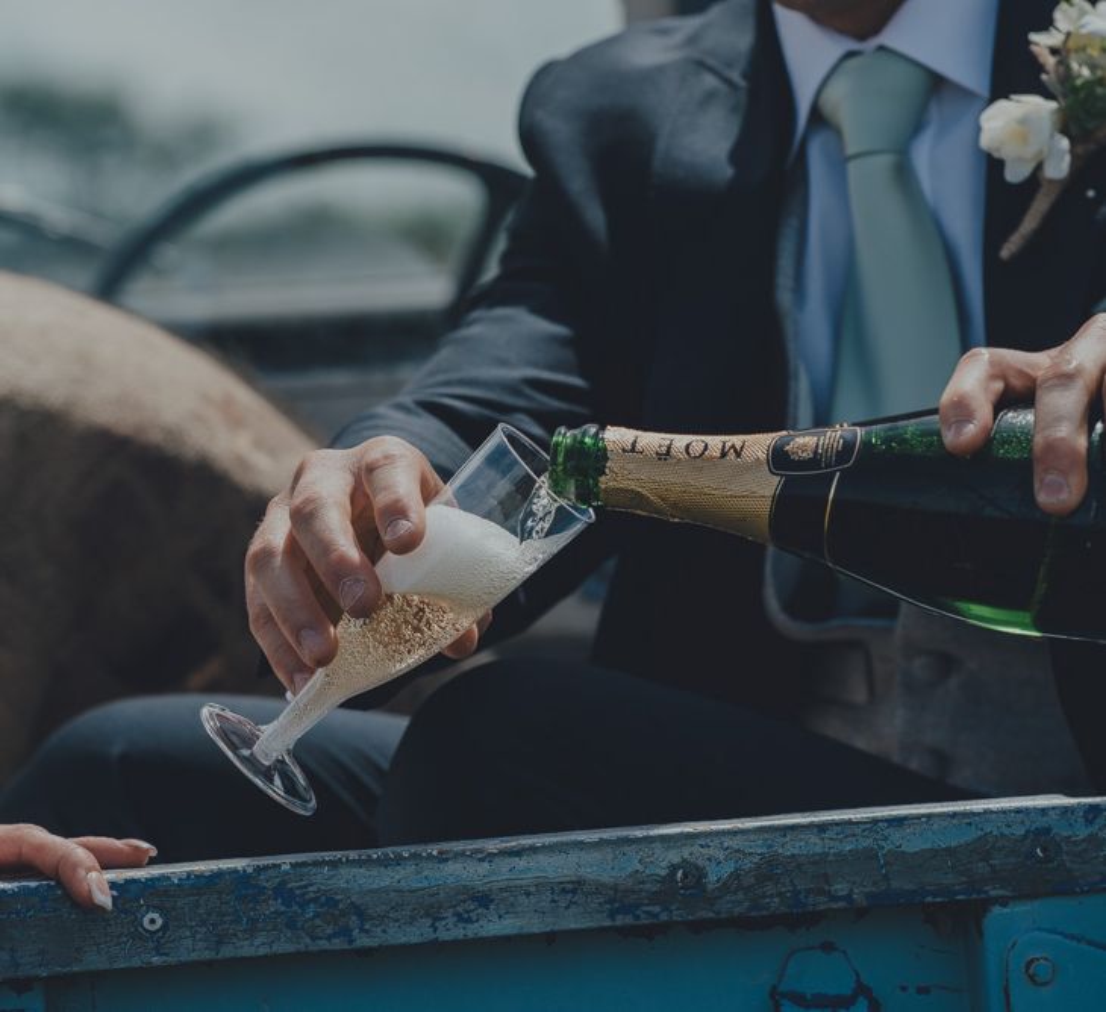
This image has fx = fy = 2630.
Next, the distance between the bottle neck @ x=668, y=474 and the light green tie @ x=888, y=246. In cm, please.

Approx. 29.2 centimetres

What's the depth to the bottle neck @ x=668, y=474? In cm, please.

Approx. 121.8 centimetres

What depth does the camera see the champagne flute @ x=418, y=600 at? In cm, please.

Approx. 115.6 centimetres

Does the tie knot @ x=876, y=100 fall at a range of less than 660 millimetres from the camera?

No

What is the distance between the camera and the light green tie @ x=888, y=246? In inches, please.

Approx. 56.9 inches

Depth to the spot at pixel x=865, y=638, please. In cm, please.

Approx. 144.6 centimetres

